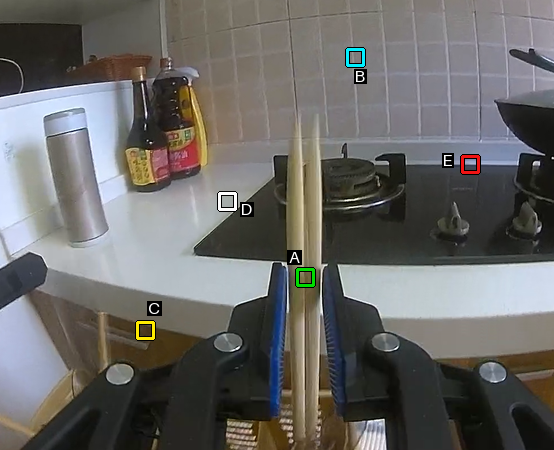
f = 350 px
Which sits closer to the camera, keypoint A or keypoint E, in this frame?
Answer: keypoint A
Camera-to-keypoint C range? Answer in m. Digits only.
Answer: 0.392
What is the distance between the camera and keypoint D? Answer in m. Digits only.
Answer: 0.604
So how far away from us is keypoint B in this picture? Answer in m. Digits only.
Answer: 0.718
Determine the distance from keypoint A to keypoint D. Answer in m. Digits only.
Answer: 0.503
